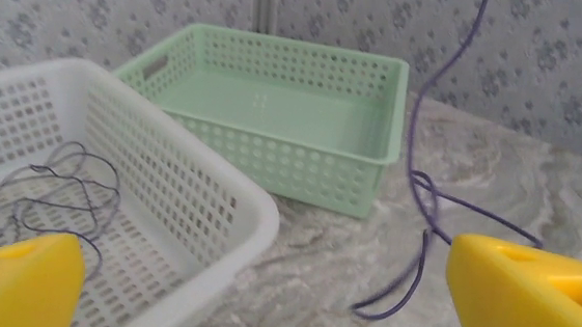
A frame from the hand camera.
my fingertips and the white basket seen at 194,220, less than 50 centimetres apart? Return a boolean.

True

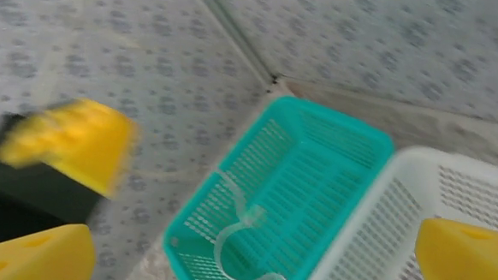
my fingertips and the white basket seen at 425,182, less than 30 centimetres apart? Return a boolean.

False

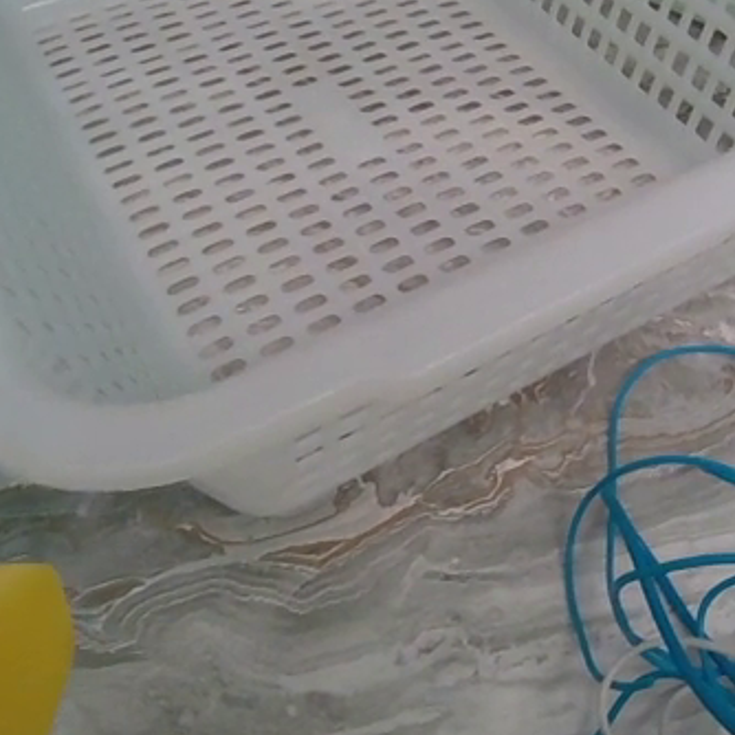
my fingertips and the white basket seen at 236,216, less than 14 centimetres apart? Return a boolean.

False

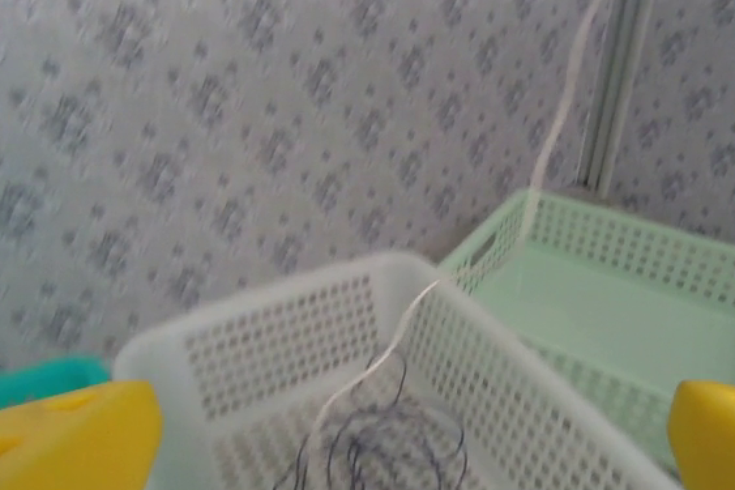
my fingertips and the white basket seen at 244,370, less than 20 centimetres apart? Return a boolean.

False

